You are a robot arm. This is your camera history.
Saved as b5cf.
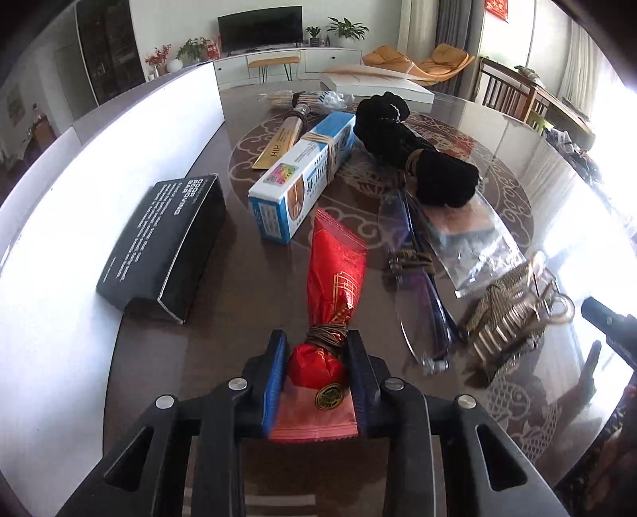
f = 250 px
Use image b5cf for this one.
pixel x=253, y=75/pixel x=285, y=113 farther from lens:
pixel x=253, y=75
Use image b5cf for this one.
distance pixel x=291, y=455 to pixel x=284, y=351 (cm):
6
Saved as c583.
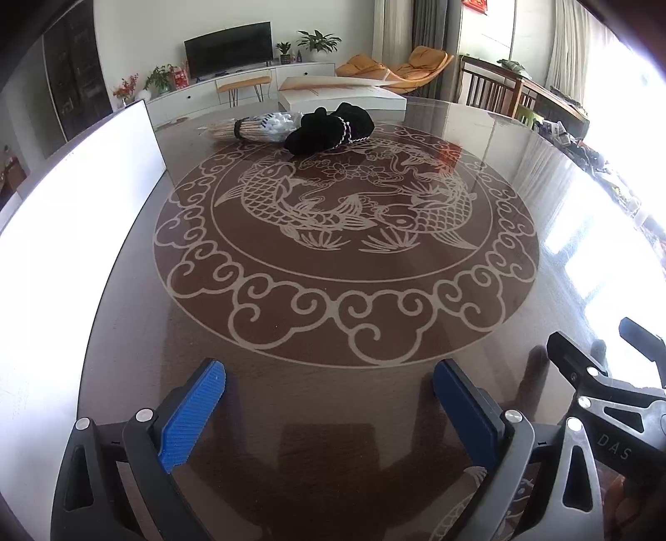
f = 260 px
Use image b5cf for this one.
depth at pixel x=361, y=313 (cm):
14
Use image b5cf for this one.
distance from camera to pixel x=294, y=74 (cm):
195
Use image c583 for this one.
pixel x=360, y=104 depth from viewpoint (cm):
34
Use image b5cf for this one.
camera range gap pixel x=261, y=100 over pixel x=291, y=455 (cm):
20
